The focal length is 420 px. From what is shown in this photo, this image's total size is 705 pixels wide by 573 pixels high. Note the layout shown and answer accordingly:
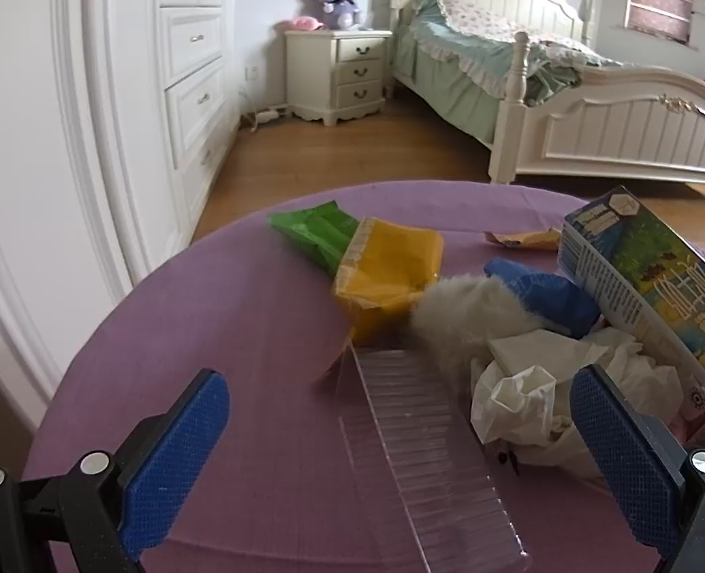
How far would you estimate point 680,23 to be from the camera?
2.384 m

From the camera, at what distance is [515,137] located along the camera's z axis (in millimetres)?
1396

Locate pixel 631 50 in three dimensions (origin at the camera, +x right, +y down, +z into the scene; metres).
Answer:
(2.528, -2.164, 2.788)

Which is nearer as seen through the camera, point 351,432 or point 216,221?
point 351,432

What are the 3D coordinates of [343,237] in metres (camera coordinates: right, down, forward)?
(-0.007, -0.035, 0.304)

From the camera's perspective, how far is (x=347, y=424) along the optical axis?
189 mm

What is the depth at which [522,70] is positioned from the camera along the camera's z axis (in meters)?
1.252

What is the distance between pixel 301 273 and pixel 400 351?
0.113 m

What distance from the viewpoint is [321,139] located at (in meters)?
2.248

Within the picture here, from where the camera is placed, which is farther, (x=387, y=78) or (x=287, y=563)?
(x=387, y=78)

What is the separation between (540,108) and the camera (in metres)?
1.360

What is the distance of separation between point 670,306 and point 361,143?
7.187ft

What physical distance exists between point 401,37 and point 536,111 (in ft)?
6.057

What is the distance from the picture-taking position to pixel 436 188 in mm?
381

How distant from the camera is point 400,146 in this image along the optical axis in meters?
2.160

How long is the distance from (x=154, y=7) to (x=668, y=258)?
3.659 ft

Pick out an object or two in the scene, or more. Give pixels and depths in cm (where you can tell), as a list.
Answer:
- purple cloth (228, 337): 23.0 cm
- green wrapper (317, 228): 31.0 cm
- clear ribbed plastic tray (432, 460)
- blue-green carton (657, 289): 15.9 cm
- yellow packet (392, 276): 25.1 cm

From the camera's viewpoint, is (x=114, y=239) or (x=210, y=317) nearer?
(x=210, y=317)
